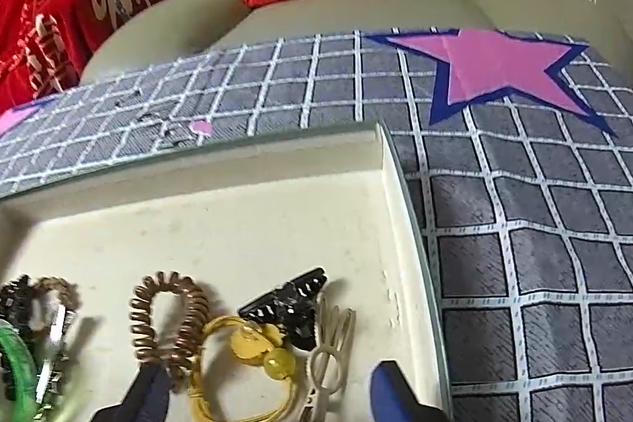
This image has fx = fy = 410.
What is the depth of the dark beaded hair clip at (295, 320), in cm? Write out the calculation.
Real span ≈ 3.1 cm
Endpoints: (278, 287), (311, 349)
Span in the image = √((311 - 278)² + (349 - 287)²) = 70 px
Distance from the camera = focal length × real span / span in the image = 410 × 3.1 / 70 = 18.2 cm
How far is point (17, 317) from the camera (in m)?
0.216
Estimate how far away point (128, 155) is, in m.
0.316
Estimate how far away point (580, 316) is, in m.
0.156
